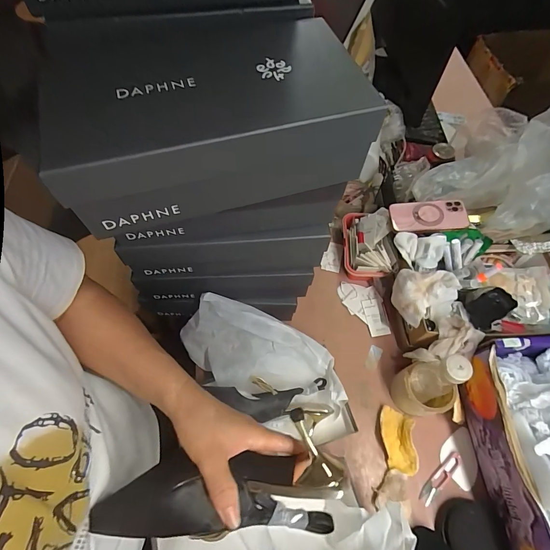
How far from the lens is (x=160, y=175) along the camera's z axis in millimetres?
283

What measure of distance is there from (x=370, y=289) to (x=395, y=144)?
17.65 inches

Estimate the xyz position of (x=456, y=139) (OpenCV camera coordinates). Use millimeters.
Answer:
(473, -352, 857)

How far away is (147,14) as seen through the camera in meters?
0.366

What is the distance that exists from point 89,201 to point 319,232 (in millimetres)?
293

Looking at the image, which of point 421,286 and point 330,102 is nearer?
point 330,102

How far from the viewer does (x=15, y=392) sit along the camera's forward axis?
8.96 inches

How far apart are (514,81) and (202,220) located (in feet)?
5.972

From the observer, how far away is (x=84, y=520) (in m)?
0.290

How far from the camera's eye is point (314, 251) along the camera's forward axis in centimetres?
50.1

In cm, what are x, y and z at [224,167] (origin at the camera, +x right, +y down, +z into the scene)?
(-4.6, -9.7, 29.7)

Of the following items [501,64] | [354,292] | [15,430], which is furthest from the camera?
[501,64]

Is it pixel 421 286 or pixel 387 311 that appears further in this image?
pixel 387 311

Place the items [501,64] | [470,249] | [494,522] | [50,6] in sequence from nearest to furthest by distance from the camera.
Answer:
[50,6]
[494,522]
[470,249]
[501,64]

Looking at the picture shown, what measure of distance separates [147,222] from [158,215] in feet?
0.050

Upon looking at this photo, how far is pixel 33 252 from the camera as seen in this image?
0.945 feet

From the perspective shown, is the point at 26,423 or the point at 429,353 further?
the point at 429,353

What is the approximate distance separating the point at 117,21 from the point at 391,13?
2.631ft

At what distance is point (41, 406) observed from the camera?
24.2 cm

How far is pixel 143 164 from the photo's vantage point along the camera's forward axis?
0.271 metres

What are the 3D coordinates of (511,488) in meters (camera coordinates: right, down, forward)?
(0.354, 0.320, 0.494)

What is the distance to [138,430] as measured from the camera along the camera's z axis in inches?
17.79

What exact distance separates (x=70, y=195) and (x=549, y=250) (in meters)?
0.810
